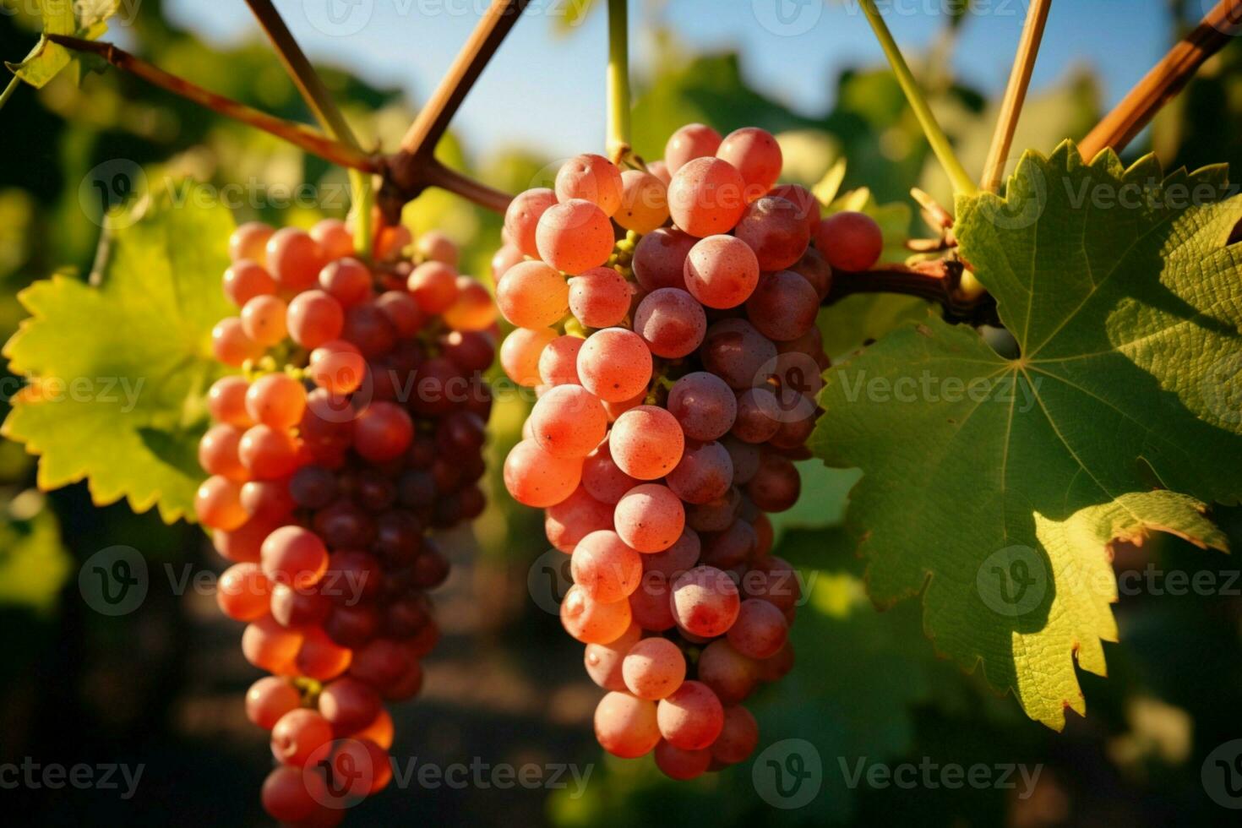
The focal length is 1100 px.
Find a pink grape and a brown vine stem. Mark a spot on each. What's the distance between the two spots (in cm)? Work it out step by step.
Pink grape: at (574, 236), depth ≈ 23.5 cm
Brown vine stem: at (226, 105), depth ≈ 28.5 cm
Offset across the image ≈ 10.1 cm
Depth offset = 28.5 - 23.5 = 5.0 cm
Distance = √(offset across the image² + depth offset²) = √(10.1² + 5.0²) = 11.3 cm
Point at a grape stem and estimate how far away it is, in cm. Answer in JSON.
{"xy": [921, 287], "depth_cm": 26.9}
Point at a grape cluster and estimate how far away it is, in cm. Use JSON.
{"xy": [672, 422], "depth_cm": 23.5}
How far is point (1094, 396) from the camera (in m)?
0.26
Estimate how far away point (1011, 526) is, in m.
0.25
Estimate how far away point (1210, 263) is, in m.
0.24
